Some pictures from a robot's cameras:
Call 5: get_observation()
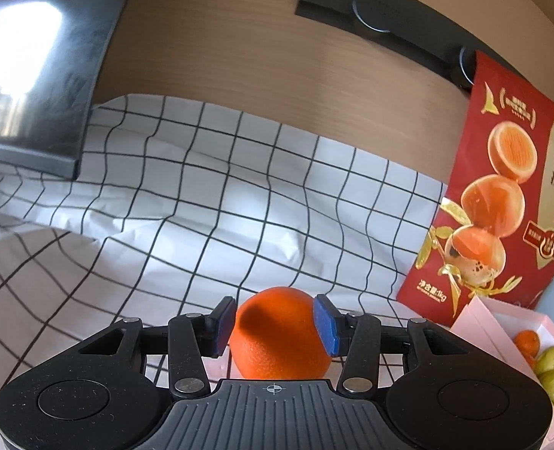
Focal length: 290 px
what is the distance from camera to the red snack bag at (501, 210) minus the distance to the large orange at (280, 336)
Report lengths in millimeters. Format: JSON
{"result_mm": 120}
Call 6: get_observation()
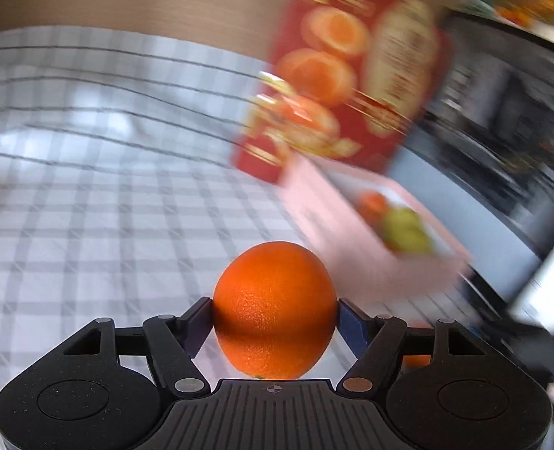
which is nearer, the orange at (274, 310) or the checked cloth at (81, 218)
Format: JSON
{"result": "orange"}
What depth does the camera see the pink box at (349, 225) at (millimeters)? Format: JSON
{"result_mm": 262}
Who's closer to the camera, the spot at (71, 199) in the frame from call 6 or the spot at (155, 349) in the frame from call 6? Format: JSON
{"result": "spot at (155, 349) in the frame from call 6"}
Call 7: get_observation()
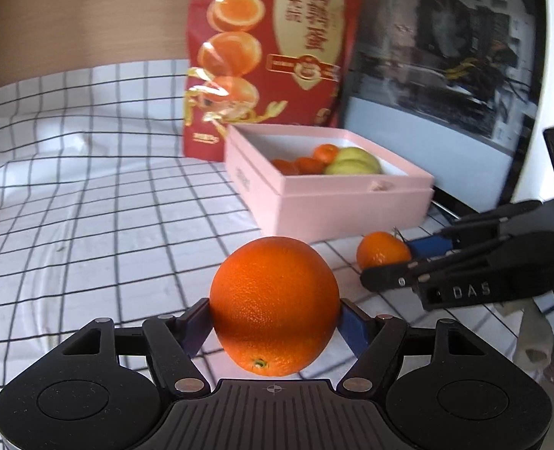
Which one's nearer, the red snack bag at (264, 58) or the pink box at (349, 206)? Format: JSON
{"result": "pink box"}
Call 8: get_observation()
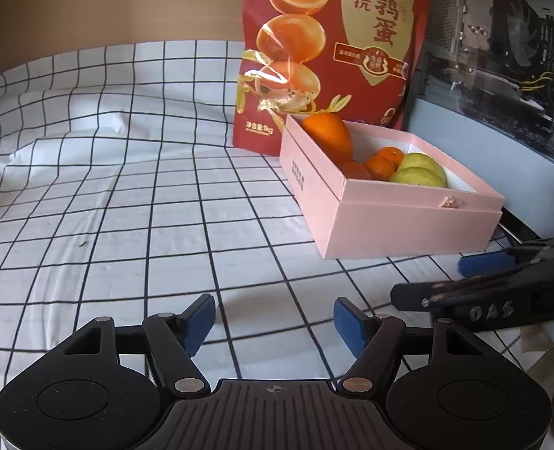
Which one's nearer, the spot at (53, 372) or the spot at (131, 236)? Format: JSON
{"result": "spot at (53, 372)"}
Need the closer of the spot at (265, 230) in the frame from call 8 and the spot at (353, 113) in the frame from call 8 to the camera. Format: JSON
{"result": "spot at (265, 230) in the frame from call 8"}
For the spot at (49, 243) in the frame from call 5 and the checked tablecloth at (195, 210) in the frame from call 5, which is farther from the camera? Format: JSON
{"result": "checked tablecloth at (195, 210) in the frame from call 5"}
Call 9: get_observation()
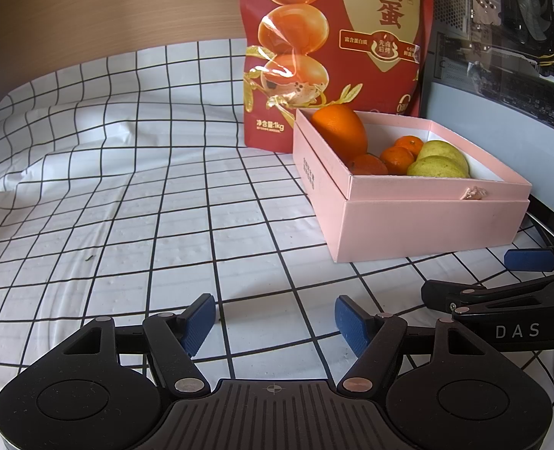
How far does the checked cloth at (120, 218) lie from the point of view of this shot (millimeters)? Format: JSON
{"result_mm": 248}
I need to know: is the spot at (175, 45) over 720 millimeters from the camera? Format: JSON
{"result": false}
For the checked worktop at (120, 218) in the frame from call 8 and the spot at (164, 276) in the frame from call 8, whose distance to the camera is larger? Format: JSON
{"result": "checked worktop at (120, 218) in the frame from call 8"}
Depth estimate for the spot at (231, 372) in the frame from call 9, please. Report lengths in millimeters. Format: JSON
{"result_mm": 132}
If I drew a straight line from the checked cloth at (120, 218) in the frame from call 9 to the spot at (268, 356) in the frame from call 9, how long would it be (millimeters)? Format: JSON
{"result_mm": 198}
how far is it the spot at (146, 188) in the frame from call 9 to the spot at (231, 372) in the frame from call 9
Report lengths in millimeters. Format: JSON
{"result_mm": 239}
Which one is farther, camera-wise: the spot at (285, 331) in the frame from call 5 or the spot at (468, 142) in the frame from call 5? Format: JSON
{"result": "spot at (468, 142) in the frame from call 5"}
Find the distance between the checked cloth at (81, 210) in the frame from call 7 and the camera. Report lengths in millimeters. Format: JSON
{"result_mm": 273}
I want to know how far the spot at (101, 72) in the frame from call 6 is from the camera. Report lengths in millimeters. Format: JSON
{"result_mm": 291}
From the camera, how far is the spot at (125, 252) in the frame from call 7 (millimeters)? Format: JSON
{"result_mm": 225}
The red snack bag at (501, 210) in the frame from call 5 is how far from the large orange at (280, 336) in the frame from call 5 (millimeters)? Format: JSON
{"result_mm": 299}
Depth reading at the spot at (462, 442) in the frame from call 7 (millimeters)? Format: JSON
{"result_mm": 35}
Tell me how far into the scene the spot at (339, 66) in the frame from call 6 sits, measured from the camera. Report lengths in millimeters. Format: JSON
{"result_mm": 332}
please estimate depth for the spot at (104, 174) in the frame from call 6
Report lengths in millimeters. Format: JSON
{"result_mm": 284}
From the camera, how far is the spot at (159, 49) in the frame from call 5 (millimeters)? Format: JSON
{"result_mm": 279}
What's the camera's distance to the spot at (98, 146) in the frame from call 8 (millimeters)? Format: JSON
{"result_mm": 308}
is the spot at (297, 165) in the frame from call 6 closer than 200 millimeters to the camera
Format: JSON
{"result": false}
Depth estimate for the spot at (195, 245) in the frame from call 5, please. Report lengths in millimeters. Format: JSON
{"result_mm": 262}
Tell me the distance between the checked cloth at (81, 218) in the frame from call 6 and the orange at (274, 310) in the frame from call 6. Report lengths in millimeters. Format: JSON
{"result_mm": 210}
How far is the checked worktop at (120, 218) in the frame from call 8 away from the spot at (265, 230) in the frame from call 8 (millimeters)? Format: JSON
{"result_mm": 134}
